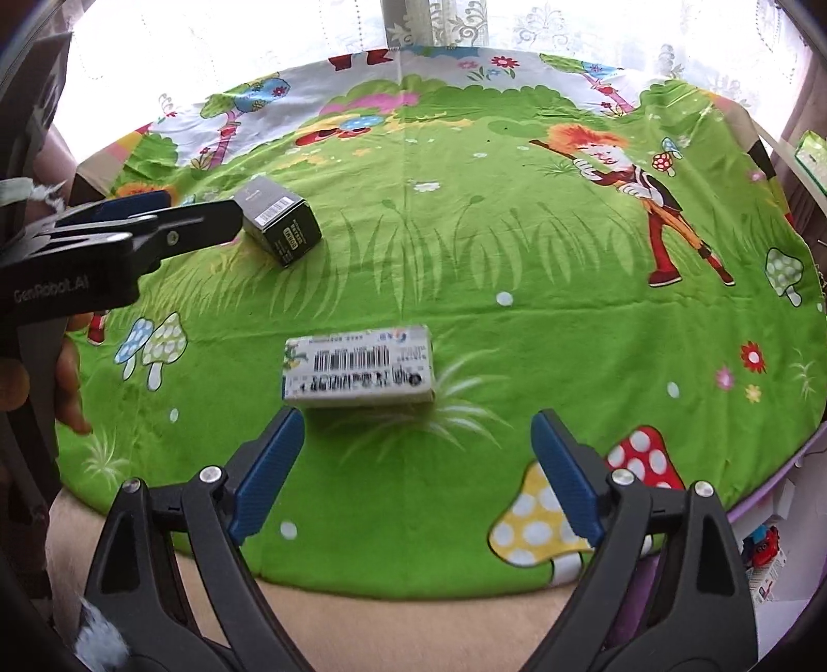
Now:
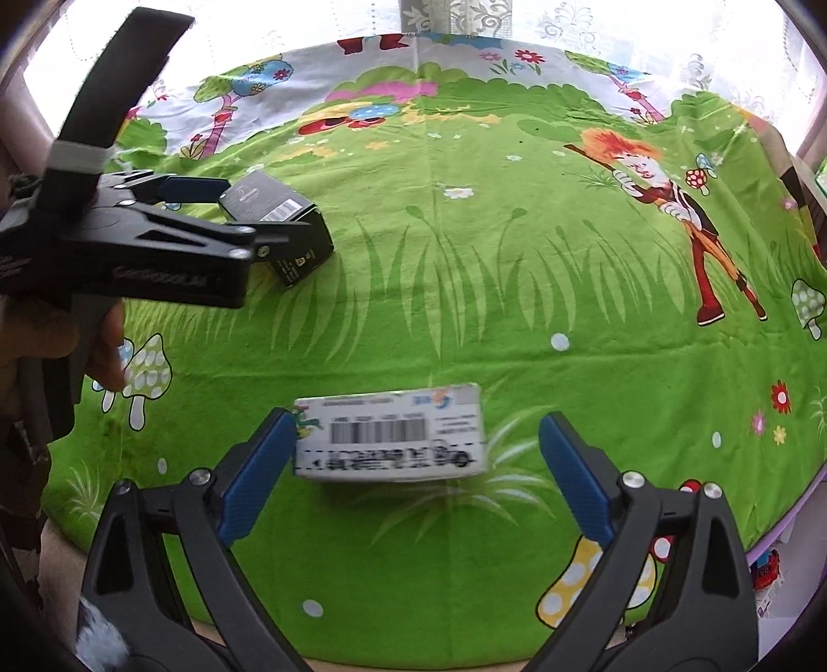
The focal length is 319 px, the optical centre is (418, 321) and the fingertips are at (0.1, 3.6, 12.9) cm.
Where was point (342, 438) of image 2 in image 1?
[323, 366]
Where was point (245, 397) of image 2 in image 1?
[247, 351]
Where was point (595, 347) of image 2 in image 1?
[538, 302]
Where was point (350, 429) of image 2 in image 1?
[330, 359]
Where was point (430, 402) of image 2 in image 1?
[392, 337]
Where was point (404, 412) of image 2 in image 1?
[372, 345]
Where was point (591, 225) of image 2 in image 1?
[545, 205]
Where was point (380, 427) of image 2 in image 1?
[353, 357]
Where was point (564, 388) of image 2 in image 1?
[506, 335]
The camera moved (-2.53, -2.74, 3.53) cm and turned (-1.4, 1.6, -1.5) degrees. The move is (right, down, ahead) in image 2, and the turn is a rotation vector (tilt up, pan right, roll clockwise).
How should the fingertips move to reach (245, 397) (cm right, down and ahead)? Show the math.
Same point in image 1: (247, 351)
Lens distortion: too large to triangulate
Depth ≈ 14.5 cm
Right of the camera ≈ -9.0 cm
Down from the camera ≈ 4.0 cm
Offset = (right, down, depth) - fingertips = (-9.0, 4.0, 14.5) - (0.1, 3.6, 12.9) = (-9.1, 0.4, 1.6) cm
Between the fingers? no
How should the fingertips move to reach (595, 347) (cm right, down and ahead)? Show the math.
Same point in image 1: (538, 302)
Lens distortion: too large to triangulate
Depth ≈ 14.9 cm
Right of the camera ≈ 9.3 cm
Down from the camera ≈ 1.4 cm
Offset = (right, down, depth) - fingertips = (9.3, 1.4, 14.9) - (0.1, 3.6, 12.9) = (9.2, -2.2, 2.0) cm
Between the fingers? no
